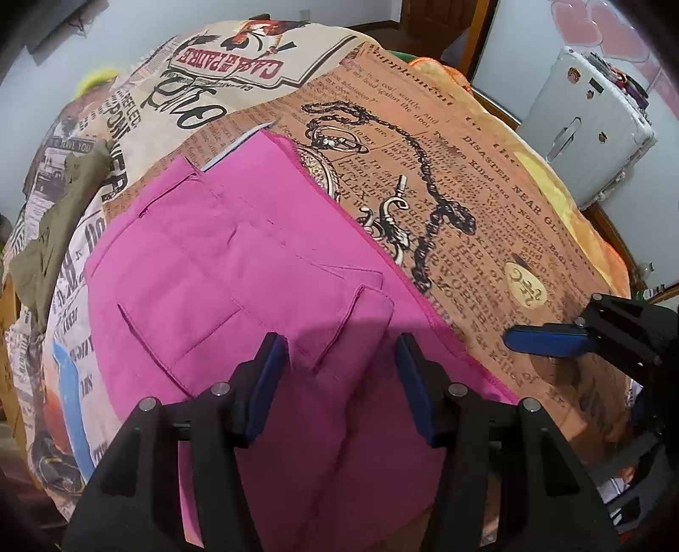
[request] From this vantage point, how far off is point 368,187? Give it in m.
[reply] about 0.184m
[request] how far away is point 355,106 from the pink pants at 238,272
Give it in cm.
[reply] about 23.0cm
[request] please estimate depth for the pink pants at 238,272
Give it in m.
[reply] about 0.128m
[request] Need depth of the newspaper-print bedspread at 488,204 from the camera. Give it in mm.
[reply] about 192mm
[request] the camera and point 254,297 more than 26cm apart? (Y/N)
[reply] N
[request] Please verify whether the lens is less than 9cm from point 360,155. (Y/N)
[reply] N
